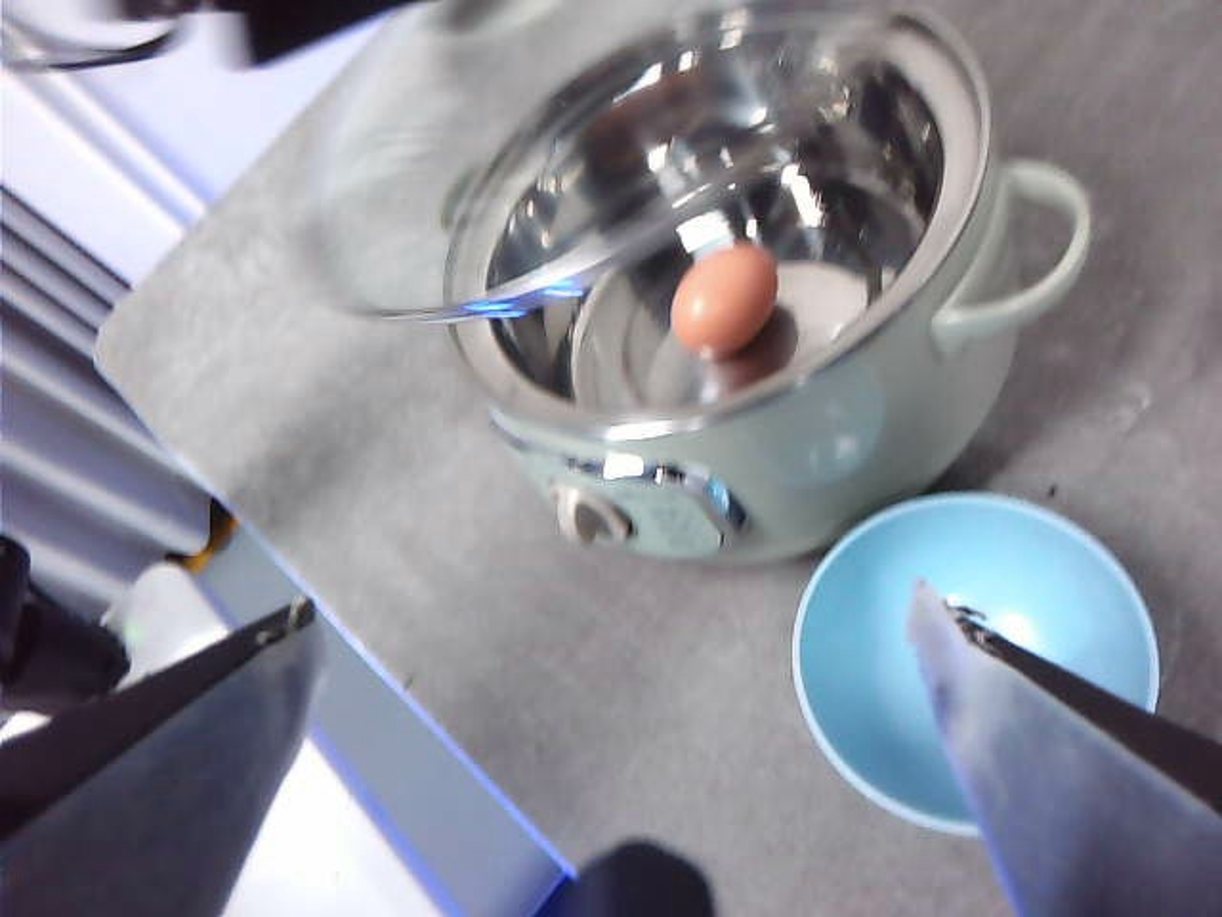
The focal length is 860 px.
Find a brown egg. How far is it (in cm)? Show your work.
Position in the image: (722, 304)
Opposite edges: (699, 351), (752, 245)
Size in pixels = sqrt((752 - 699)^2 + (351 - 245)^2) = 119 px
Real size: about 5.4 cm
Depth = focal length * real size / size in pixels = 860 * 5.4 / 119 = 39.0 cm
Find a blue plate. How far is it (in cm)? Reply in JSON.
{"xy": [1012, 562], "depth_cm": 33.9}
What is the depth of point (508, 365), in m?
0.37
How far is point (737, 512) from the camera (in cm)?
34.0
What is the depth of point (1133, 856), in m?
0.09
